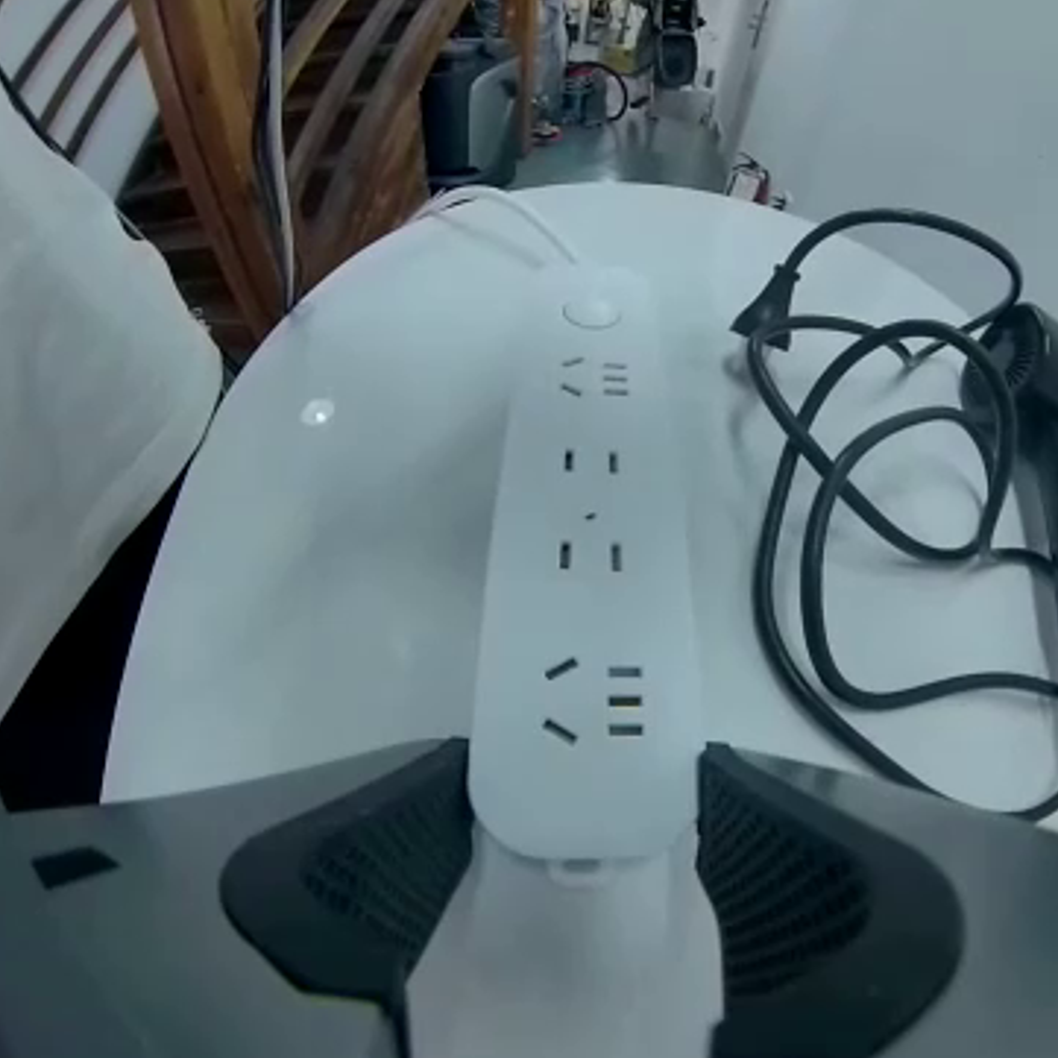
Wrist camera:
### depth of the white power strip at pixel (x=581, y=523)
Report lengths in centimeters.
Roughly 10.7cm.

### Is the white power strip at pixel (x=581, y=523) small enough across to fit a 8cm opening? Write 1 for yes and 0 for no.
1

